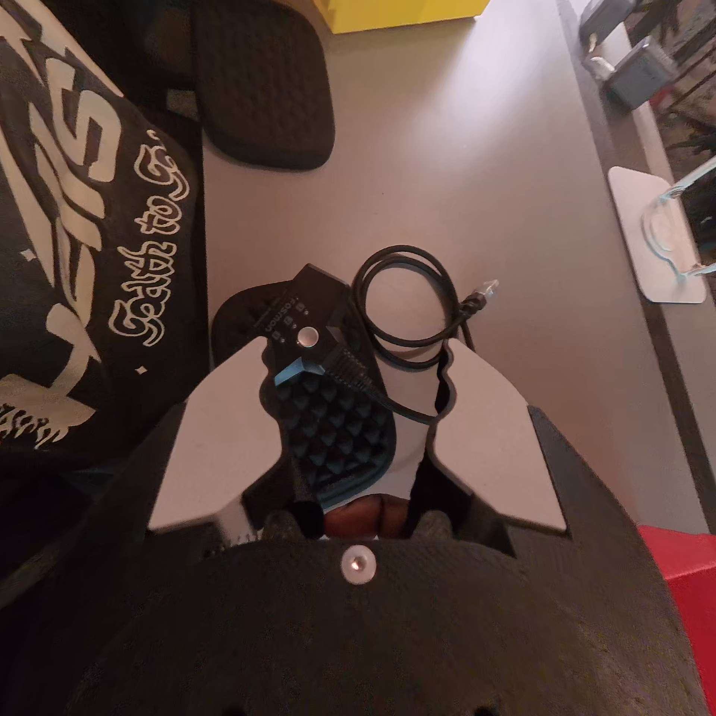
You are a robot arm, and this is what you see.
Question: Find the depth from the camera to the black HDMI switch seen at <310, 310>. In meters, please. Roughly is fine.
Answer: Maybe 0.22 m.

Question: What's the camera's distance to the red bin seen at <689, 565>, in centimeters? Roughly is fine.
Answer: 23 cm from the camera.

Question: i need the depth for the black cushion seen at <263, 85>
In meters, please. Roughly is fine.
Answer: 0.28 m from the camera.

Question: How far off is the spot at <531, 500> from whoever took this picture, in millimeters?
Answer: I'd say 64 mm.

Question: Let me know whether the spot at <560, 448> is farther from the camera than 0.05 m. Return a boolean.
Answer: True

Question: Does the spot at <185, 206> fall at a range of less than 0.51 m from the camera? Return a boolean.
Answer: True

